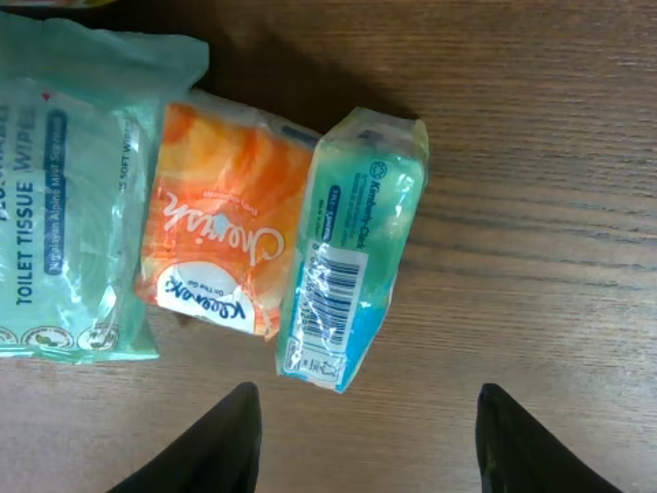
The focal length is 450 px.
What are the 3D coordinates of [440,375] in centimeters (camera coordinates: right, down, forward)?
(4.9, 5.7, 19.3)

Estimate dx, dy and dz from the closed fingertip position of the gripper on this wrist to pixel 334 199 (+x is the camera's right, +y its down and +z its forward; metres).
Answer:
(-0.006, -0.046, 0.011)

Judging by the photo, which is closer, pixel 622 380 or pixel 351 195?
pixel 351 195

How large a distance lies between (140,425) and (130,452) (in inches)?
0.96

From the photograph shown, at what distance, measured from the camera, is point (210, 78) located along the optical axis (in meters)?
0.150

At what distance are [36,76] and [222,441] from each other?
0.117 m

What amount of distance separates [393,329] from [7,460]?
239mm

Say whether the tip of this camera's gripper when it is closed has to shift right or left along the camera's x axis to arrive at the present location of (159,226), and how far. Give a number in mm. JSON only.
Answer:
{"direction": "left", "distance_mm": 61}

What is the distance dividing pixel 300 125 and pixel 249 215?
1.47 inches

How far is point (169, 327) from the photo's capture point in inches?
7.99

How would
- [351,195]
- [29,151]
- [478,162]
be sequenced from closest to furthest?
[351,195]
[29,151]
[478,162]

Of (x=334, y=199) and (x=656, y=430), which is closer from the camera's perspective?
(x=334, y=199)

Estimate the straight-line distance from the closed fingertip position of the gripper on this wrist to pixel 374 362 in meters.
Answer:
0.102

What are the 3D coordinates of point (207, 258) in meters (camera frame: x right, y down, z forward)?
(-0.039, 0.004, 0.149)

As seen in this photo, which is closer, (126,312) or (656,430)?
(126,312)

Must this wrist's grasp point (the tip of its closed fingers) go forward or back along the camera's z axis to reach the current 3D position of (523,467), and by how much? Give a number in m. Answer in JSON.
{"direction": "back", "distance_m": 0.032}

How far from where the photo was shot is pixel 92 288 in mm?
147

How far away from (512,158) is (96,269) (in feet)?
0.460

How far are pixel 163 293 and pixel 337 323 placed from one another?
70mm

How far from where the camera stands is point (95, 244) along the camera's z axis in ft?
0.467

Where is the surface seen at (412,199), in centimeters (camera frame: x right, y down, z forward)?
(2.0, -1.1, 10.4)

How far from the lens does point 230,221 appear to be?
0.466 ft

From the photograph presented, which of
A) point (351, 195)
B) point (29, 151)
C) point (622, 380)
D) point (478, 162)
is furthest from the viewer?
point (622, 380)

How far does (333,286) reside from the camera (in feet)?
0.382

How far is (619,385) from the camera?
0.592 feet

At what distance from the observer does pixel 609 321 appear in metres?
0.168

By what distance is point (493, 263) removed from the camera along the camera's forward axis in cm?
16.5
